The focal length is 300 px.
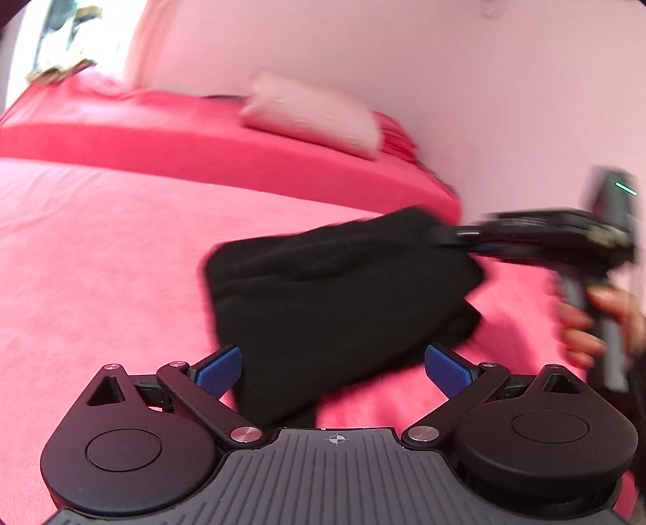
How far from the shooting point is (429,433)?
63 millimetres

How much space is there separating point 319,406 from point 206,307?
0.121 metres

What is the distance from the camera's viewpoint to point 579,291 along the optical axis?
166 millimetres

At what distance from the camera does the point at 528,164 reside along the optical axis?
35.97 inches

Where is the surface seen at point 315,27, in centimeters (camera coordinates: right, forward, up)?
(-9.1, 106.0, 114.7)

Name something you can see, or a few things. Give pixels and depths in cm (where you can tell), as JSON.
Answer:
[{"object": "black pants", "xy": [335, 291]}, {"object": "pink-covered bed", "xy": [101, 263], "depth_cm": 22.0}]

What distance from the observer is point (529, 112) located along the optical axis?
2.890 feet

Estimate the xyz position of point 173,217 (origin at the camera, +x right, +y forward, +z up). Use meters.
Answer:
(-0.187, 0.312, 0.064)

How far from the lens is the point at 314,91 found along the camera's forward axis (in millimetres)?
864

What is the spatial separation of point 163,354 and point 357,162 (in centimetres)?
88.2

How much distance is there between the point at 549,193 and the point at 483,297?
74.6 cm

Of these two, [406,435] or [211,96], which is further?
[211,96]

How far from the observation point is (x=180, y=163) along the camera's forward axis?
69.3 cm

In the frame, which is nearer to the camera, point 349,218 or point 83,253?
point 83,253

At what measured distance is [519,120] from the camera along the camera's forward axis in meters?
0.928

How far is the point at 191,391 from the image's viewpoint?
0.080 meters

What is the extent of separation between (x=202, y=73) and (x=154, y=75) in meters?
0.245
